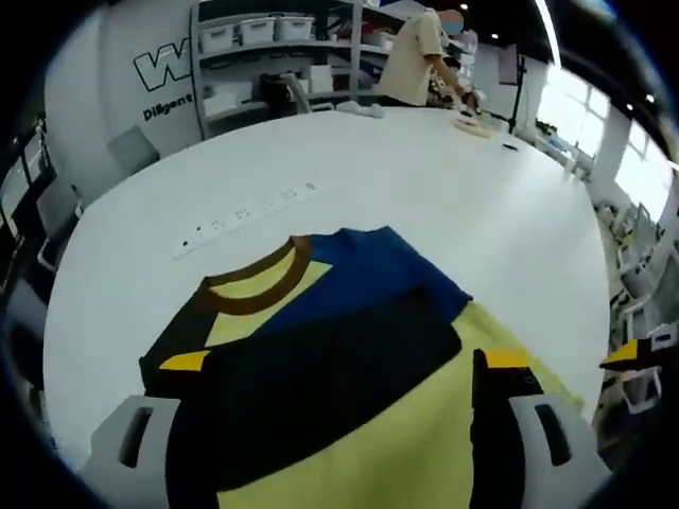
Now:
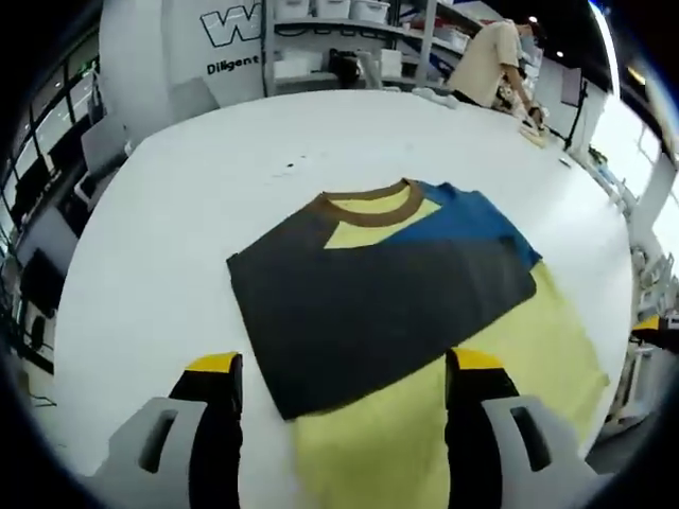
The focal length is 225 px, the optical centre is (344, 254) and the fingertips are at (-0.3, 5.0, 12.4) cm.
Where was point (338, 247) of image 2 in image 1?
[216, 344]
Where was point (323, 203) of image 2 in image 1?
[205, 291]
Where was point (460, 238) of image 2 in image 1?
[351, 306]
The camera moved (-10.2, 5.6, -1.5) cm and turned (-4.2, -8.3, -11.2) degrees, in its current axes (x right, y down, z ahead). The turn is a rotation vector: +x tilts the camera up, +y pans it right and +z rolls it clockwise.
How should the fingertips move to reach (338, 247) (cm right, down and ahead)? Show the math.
Match in image 1: (216, 344)
Lens distortion: too large to triangulate
Depth by eye ≈ 21.3 cm
Right of the camera = (x - centre x) · depth / focal length = (338 - 344) · 21.3 / 225 = -0.6 cm
Down from the camera = (y - centre y) · depth / focal length = (247 - 254) · 21.3 / 225 = -0.7 cm
Offset = (right, down, depth) - fingertips = (-0.6, -0.7, 21.3) - (-0.3, 5.0, 12.4) = (-0.3, -5.7, 8.9) cm
Between the fingers? no
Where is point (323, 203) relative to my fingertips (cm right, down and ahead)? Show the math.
Match in image 1: (205, 291)
Lens distortion: too large to triangulate
Depth by eye ≈ 25.1 cm
Right of the camera ≈ -2.4 cm
Down from the camera ≈ -5.9 cm
Offset = (right, down, depth) - fingertips = (-2.4, -5.9, 25.1) - (-0.3, 5.0, 12.4) = (-2.1, -10.9, 12.7) cm
Between the fingers? no
